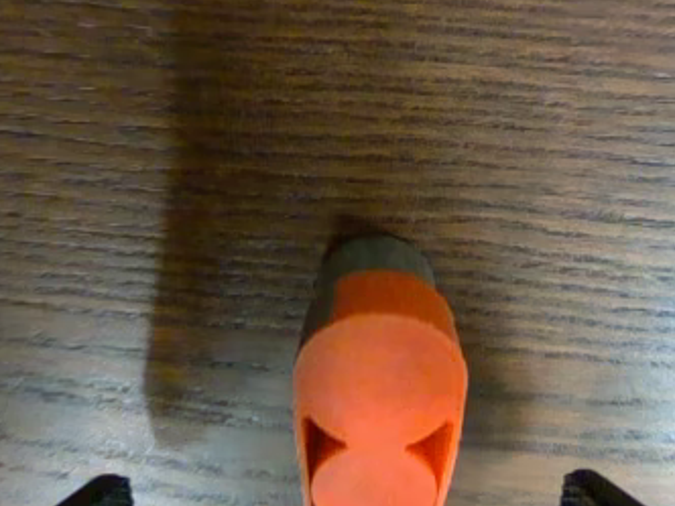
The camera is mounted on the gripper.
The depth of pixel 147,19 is 0.076 meters.
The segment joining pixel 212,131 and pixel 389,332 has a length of 0.034 meters.
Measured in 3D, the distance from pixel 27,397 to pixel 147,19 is 0.059 meters.
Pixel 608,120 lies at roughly 0.079 meters from the camera.
